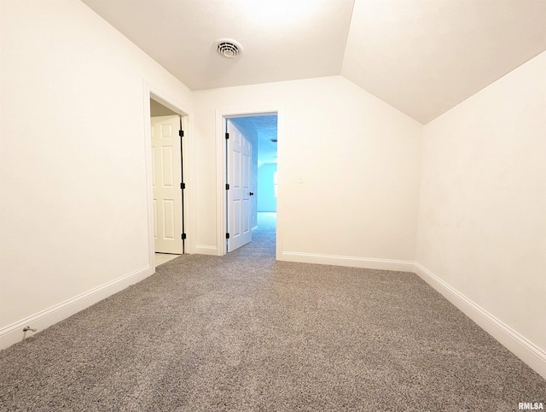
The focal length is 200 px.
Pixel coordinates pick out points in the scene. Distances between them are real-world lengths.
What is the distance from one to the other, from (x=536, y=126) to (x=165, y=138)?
3.58 m

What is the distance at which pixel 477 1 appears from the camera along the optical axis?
1132 mm

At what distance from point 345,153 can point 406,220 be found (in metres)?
1.12

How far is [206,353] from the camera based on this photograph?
116cm

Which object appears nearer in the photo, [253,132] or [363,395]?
[363,395]

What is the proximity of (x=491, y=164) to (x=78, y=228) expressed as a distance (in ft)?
10.2

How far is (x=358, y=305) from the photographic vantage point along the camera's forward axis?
1692mm

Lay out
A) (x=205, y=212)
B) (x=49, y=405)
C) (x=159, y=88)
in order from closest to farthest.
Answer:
(x=49, y=405), (x=159, y=88), (x=205, y=212)

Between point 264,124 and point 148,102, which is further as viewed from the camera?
point 264,124

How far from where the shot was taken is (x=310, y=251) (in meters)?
2.72

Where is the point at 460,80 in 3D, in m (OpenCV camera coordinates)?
(1.49, -0.99, 1.58)

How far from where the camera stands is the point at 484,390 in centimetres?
95

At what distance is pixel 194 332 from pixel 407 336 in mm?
1425

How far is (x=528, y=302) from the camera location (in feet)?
3.76

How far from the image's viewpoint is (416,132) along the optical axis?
235 centimetres

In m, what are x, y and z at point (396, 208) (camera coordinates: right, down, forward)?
(1.52, 0.04, 2.45)

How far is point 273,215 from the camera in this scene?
26.6ft

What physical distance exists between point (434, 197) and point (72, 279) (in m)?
3.36

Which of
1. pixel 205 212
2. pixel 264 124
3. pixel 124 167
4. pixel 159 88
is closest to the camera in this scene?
pixel 124 167

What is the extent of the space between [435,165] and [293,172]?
5.10ft

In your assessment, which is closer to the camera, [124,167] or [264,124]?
[124,167]

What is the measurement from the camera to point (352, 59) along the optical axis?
2088 mm

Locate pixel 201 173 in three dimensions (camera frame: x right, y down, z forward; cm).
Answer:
(-107, -49, 297)
